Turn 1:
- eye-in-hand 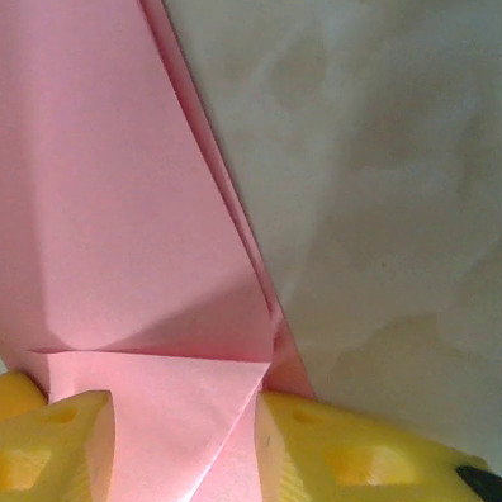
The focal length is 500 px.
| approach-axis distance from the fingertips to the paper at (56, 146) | 0.026 m |
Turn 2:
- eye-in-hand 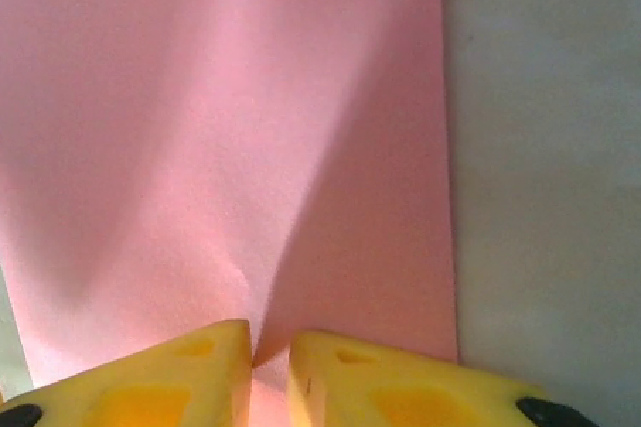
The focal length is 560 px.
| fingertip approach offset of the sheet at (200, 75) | 0.013 m |
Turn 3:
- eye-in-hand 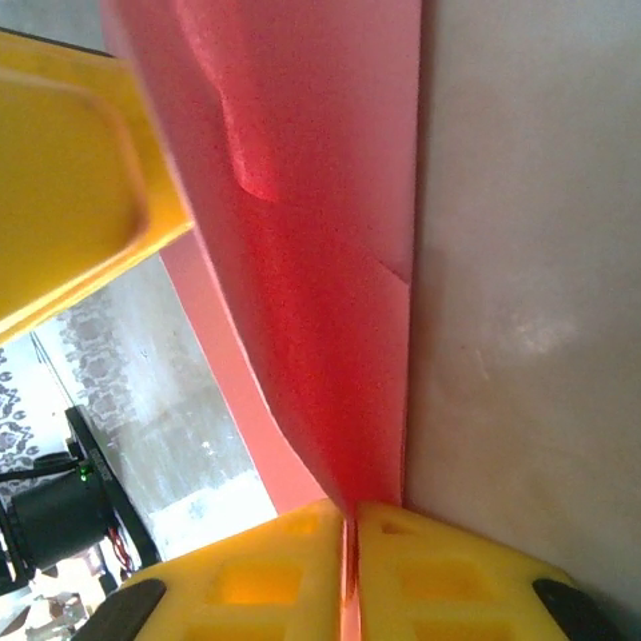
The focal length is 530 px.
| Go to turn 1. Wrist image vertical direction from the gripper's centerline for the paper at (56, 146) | up |
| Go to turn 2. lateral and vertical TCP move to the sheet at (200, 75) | 0.016 m left and 0.044 m up |
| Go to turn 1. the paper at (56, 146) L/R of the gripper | left |
